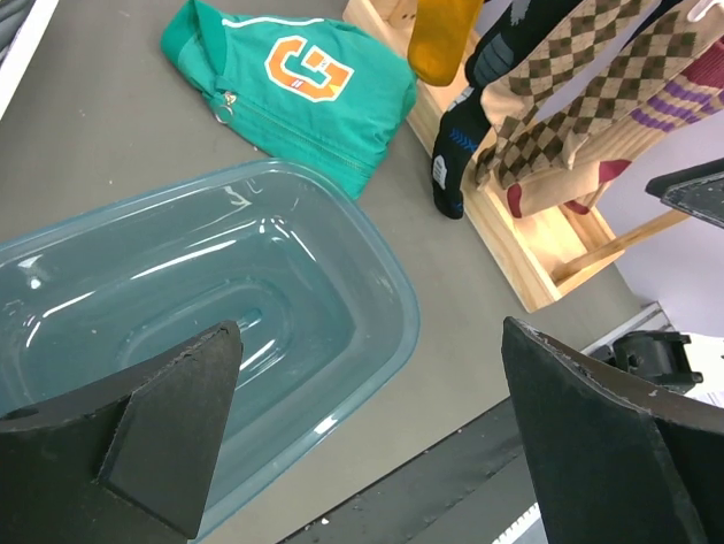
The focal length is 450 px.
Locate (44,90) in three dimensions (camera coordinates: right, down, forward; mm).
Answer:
(-325, -186, 457)

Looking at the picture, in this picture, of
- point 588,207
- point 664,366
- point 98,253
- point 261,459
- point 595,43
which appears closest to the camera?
point 261,459

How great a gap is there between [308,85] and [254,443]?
1.294ft

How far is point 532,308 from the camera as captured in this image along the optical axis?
25.29 inches

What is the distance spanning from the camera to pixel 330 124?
20.77 inches

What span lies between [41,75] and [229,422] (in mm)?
404

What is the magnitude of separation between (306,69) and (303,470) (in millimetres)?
443

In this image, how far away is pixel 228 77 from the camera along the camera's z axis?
1.728 feet

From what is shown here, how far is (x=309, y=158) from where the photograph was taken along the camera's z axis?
1.779ft

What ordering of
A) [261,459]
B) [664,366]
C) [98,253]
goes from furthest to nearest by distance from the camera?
[664,366]
[98,253]
[261,459]

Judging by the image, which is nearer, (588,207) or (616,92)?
(616,92)

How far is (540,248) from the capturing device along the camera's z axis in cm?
71.8

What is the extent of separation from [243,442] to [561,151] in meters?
0.46

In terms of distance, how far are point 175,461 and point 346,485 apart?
373mm

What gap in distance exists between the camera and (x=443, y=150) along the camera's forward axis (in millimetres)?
601

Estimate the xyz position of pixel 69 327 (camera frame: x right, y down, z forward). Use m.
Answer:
(-0.247, 0.046, 0.378)

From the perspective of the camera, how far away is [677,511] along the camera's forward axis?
0.06m

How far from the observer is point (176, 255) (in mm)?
440

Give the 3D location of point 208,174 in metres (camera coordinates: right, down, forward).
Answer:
(-0.142, -0.091, 0.417)

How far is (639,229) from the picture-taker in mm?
588

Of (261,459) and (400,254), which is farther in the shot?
(400,254)

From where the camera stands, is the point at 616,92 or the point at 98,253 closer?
the point at 98,253

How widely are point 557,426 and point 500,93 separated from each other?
1.558 feet
